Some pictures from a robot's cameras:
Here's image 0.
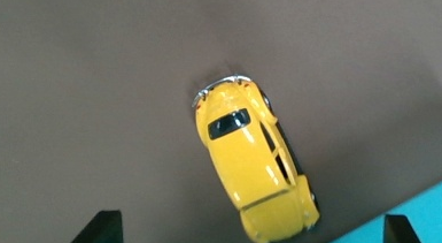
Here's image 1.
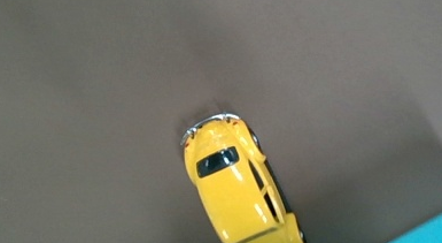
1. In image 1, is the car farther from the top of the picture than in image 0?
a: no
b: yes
b: yes
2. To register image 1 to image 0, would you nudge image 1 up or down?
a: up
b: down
a: up
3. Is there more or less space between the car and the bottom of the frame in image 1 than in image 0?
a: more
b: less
b: less
